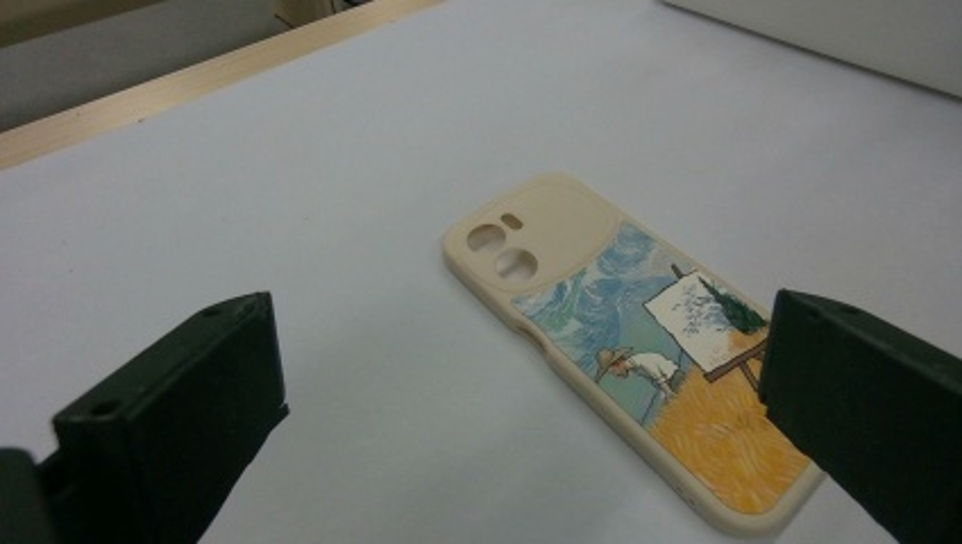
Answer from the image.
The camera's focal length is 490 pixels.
Need the case seen at <636, 341>'s length. (Unit: inches) Leave out the unit.
6.7

How much distance separates the camera from the case seen at <636, 341>? (Unit: inches) Leave out the unit.
7.6

